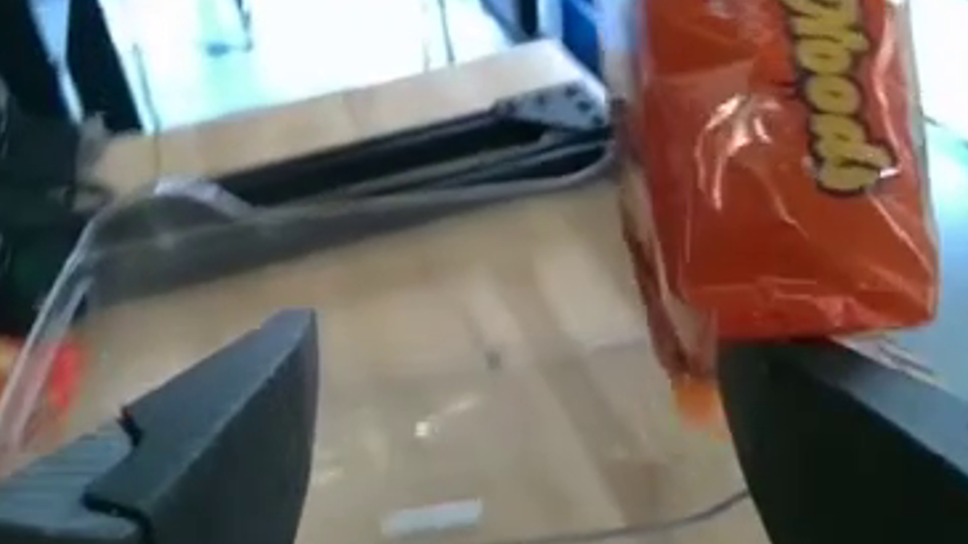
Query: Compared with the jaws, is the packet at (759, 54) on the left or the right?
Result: right
